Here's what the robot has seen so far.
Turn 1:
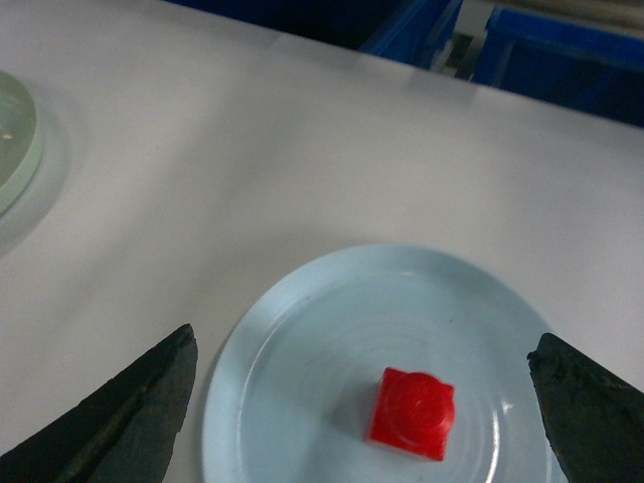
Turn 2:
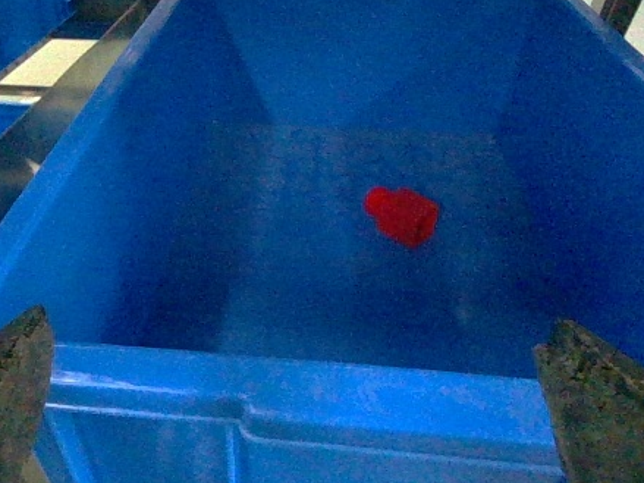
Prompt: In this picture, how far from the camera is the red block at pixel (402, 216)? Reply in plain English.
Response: It's about 19.1 inches away.

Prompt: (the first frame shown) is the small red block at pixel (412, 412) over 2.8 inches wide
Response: Nope

